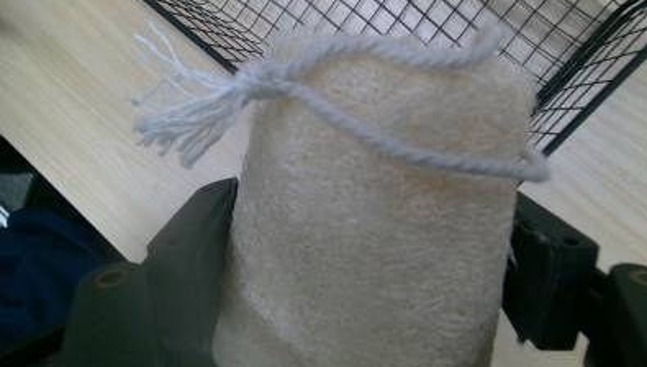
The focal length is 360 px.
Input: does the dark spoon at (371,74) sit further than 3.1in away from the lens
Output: The camera can't see the dark spoon from here.
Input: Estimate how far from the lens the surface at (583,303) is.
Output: 2.8in
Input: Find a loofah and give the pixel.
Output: (367,230)
